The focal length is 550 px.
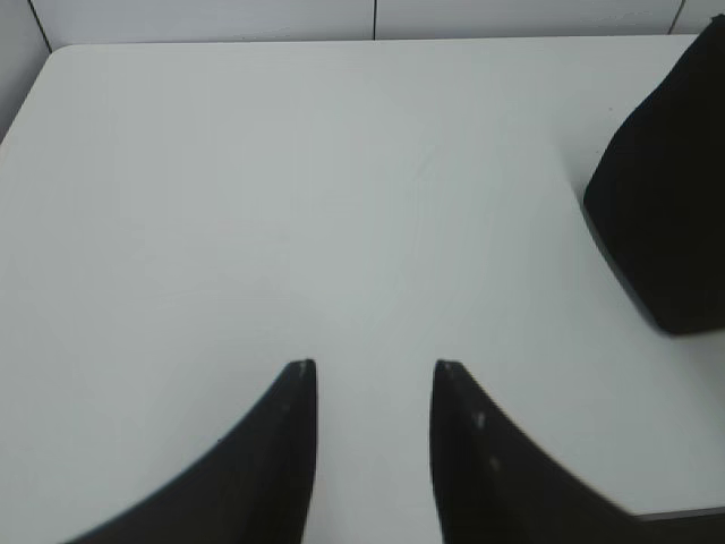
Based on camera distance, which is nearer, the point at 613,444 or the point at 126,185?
the point at 613,444

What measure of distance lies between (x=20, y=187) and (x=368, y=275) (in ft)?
1.01

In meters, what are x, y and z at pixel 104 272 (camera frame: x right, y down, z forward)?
(-0.194, 0.012, 0.415)

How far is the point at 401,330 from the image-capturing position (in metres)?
0.39

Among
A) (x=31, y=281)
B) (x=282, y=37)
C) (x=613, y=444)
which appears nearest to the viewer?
(x=613, y=444)

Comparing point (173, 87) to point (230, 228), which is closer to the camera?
point (230, 228)

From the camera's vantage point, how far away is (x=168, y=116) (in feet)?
1.82

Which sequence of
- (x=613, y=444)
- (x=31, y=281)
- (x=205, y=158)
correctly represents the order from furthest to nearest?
(x=205, y=158)
(x=31, y=281)
(x=613, y=444)

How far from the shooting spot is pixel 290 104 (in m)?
0.58

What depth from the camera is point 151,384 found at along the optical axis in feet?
1.16

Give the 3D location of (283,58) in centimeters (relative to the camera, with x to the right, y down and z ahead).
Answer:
(-9.5, -22.9, 64.6)

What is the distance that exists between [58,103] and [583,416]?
1.817 feet

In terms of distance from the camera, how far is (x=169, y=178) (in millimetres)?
490

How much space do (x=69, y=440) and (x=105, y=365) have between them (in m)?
0.05

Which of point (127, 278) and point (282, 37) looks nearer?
point (127, 278)

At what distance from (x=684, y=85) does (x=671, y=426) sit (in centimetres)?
21.5

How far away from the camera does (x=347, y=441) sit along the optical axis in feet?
1.09

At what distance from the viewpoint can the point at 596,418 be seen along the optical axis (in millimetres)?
349

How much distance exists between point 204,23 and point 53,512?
0.54 meters

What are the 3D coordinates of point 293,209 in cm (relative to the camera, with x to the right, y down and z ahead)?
(-6.1, -4.0, 47.1)

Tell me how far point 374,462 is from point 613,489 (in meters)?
0.14

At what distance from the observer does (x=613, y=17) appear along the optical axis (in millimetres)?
718

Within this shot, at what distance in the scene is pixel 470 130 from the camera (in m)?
0.56
